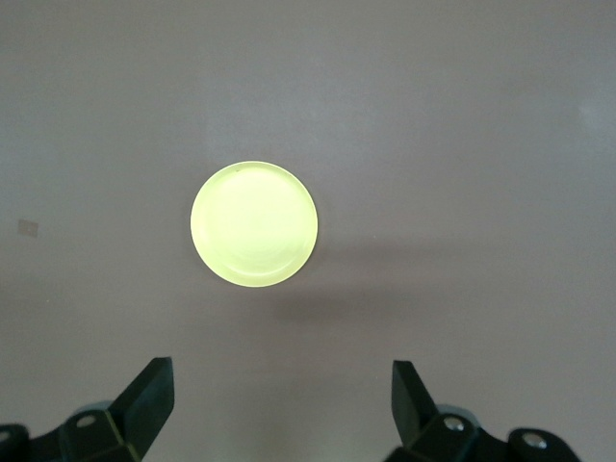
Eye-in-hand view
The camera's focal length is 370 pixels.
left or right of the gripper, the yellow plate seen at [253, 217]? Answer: left
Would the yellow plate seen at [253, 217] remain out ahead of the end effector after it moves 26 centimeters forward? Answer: yes
